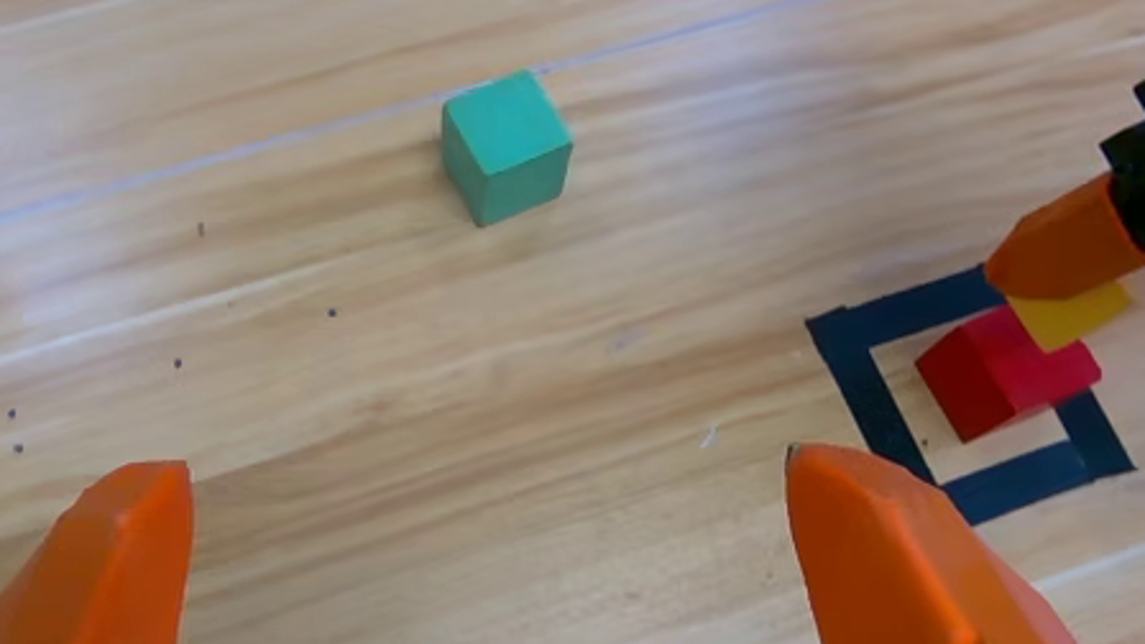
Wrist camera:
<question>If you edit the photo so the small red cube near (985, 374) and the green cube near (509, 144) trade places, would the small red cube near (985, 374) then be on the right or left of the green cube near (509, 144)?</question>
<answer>Left</answer>
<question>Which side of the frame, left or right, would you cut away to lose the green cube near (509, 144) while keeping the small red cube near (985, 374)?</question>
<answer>Left</answer>
